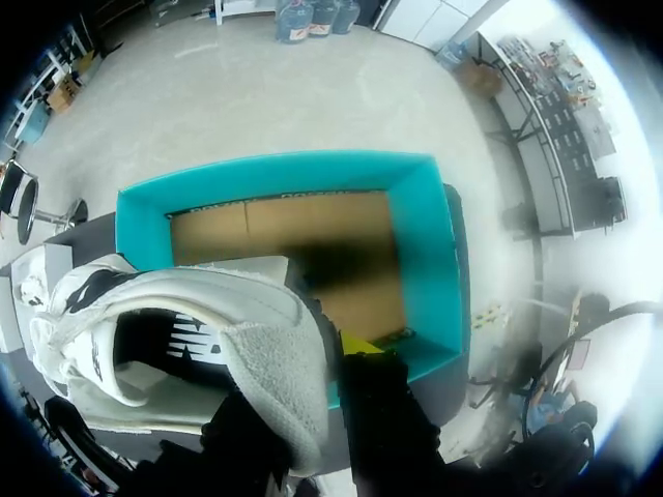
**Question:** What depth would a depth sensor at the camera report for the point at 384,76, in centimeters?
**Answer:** About 133.6 cm

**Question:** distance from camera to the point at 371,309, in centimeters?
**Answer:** About 37.5 cm

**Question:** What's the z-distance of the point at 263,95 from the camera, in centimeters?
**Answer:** About 112.6 cm

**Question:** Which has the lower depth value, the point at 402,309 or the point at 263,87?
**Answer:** The point at 402,309

